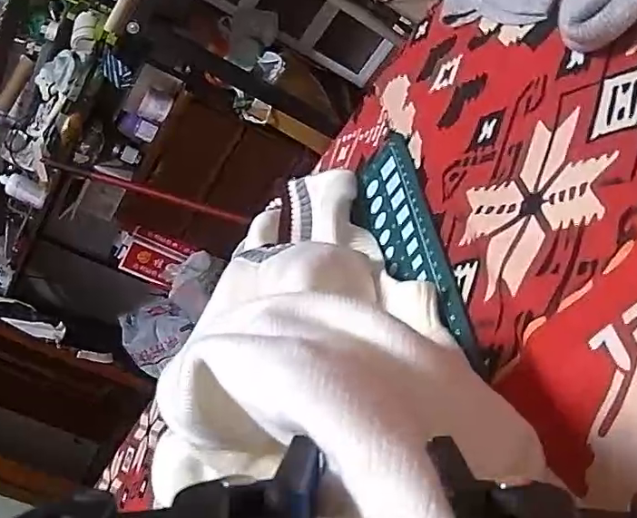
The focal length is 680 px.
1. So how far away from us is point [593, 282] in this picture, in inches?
roughly 9.4 in
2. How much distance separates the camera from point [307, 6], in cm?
roughly 184.8 cm
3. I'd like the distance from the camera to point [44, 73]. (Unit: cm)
roughly 184.8 cm
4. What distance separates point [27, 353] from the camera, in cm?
roughly 230.4 cm
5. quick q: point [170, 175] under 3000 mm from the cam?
yep
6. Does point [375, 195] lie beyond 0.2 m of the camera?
yep
